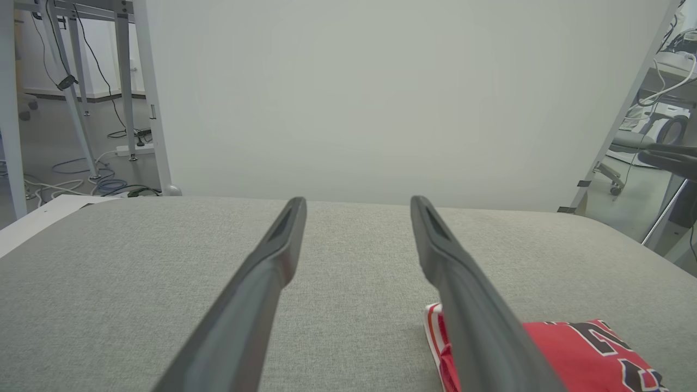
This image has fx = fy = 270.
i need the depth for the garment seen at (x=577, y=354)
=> Approximately 218 millimetres.
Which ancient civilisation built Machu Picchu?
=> The Inca civilisation built Machu Picchu.
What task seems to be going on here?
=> A gripper seems to be getting ready to handle a folded piece of red fabric.
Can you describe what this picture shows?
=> Two grey gripper fingers reach over a grey fabric-like surface with a folded red cloth item at the lower right, a plain pale panel behind, and cables and furniture legs in the background.
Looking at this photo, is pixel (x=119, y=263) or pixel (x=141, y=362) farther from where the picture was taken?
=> Pixel (x=119, y=263).
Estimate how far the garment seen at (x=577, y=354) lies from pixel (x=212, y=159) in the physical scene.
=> Approximately 763 millimetres.
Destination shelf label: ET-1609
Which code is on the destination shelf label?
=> ET-1609
